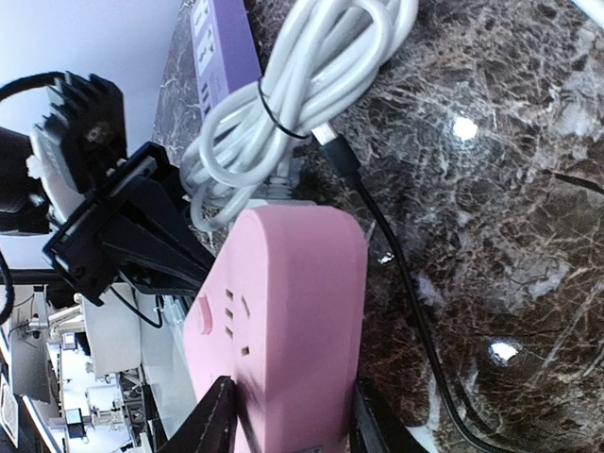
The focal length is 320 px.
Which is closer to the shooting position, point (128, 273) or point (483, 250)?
point (483, 250)

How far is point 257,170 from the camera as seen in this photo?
5.85 inches

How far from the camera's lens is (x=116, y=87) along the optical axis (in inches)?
4.21

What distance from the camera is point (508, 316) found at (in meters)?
0.087

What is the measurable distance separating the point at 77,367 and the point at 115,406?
736mm

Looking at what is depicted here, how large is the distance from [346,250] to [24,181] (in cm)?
20.6

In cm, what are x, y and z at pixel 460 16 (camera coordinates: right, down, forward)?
(6.5, -8.2, 9.6)

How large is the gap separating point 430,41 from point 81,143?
0.146 m

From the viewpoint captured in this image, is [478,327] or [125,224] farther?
[125,224]

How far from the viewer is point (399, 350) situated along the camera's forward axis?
12.4 cm

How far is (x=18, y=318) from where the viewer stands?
0.697m

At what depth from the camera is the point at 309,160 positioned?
0.579ft

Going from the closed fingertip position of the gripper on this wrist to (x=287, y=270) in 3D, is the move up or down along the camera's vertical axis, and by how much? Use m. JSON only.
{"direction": "up", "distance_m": 0.041}

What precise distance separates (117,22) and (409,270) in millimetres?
705

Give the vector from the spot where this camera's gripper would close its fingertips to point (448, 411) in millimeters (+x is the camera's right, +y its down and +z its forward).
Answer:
(56, 15, 2)

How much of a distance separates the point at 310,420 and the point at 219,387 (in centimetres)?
2.8

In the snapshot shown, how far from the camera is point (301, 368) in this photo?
3.17 inches

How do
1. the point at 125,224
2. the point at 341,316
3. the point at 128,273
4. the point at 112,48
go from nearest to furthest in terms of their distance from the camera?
the point at 341,316 < the point at 125,224 < the point at 128,273 < the point at 112,48

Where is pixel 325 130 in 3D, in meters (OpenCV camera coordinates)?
(0.012, -0.036, 0.117)

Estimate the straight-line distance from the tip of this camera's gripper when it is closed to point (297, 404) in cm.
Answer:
1.3

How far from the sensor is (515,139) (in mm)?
85

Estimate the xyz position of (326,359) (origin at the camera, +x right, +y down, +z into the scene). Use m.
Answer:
(0.009, 0.036, 0.082)

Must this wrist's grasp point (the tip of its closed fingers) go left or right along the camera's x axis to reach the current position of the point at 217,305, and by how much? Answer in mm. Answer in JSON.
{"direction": "left", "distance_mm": 29}

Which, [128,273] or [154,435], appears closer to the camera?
[128,273]

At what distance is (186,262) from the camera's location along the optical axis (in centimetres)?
15.8

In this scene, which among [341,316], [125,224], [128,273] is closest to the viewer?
[341,316]

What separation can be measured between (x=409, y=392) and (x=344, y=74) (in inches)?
5.24
